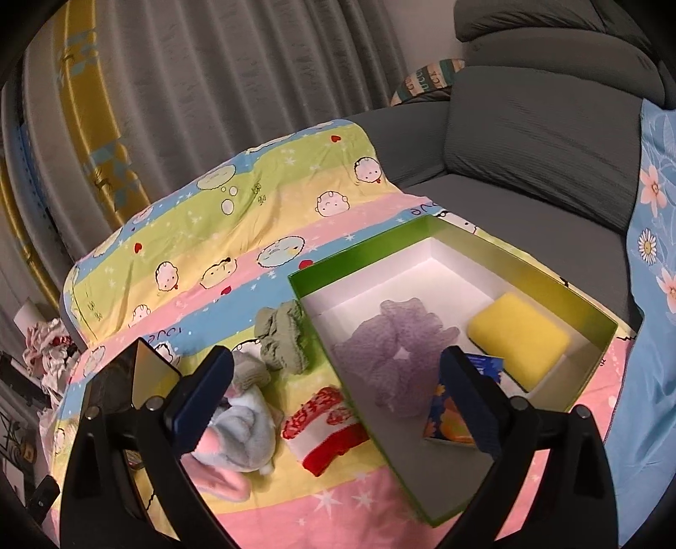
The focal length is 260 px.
How far does the spot at pixel x=277, y=269 lie from the point of view of this shot?
Approximately 447 mm.
Depth-wise, the spot at pixel x=426, y=112 or the grey plush at x=245, y=427: which comes first?
Should be the grey plush at x=245, y=427.
Kindly provide the distance between the green box at x=321, y=275 and the grey plush at x=245, y=427.
Best guess: 184 mm.
What's farther from the viewpoint: the spot at pixel x=293, y=467 or the green box at x=321, y=275?
The green box at x=321, y=275, by depth.
In this picture, how far from the camera is the spot at pixel x=553, y=332?
It's roughly 177 mm from the lens.
I'd like the distance from the camera to the spot at pixel x=398, y=314.
Approximately 237 mm.
